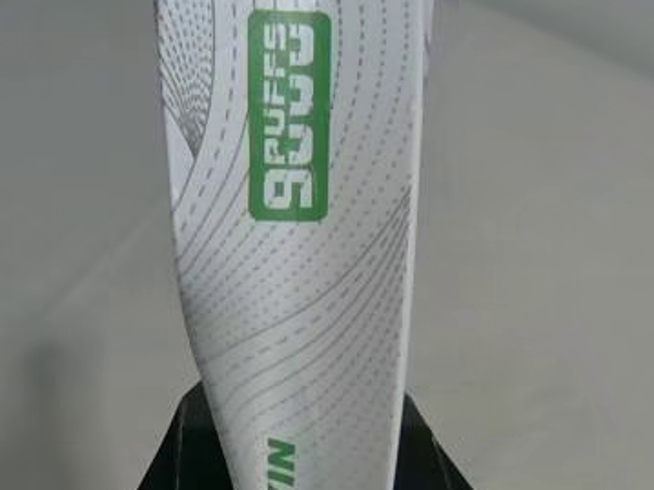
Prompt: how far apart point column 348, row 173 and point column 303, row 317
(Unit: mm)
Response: Roughly 13 mm.

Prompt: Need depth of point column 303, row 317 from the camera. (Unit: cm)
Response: Its depth is about 6.3 cm.

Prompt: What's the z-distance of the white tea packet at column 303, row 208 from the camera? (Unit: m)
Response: The white tea packet at column 303, row 208 sits about 0.063 m away.

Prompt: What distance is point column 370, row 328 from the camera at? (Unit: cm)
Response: It's about 6.4 cm away.

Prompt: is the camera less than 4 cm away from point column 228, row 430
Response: no

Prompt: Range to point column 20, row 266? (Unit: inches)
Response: Close to 17.9 in.

